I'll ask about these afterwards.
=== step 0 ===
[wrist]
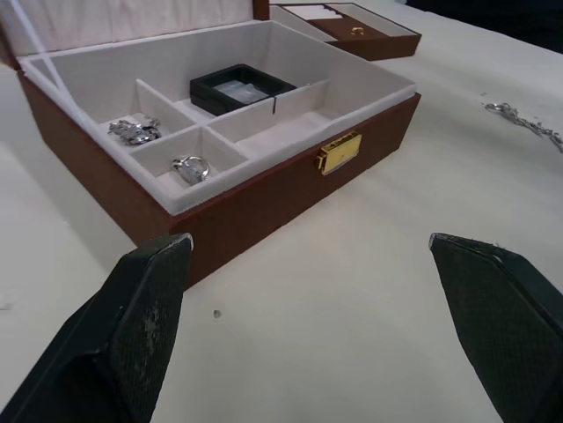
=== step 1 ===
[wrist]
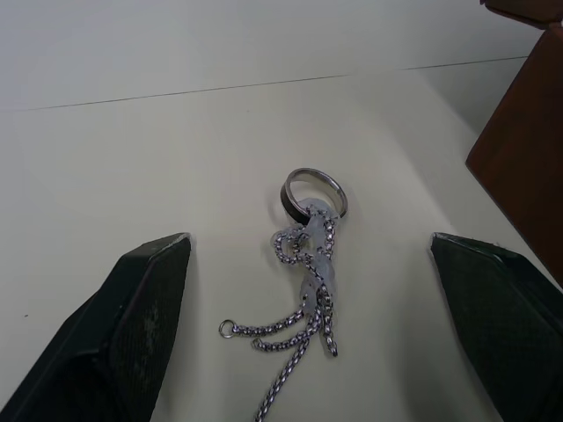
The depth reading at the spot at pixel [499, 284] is 7 centimetres.
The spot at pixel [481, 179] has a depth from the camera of 13 centimetres.
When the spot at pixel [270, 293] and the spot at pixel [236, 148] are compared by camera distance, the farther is the spot at pixel [236, 148].
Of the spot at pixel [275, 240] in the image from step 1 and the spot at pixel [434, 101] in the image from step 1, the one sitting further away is the spot at pixel [434, 101] in the image from step 1.
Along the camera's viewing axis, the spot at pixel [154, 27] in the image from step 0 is 28 centimetres out.
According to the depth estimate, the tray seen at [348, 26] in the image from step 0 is 46 centimetres from the camera.
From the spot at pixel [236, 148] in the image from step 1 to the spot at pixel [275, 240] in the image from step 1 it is 5 centimetres.
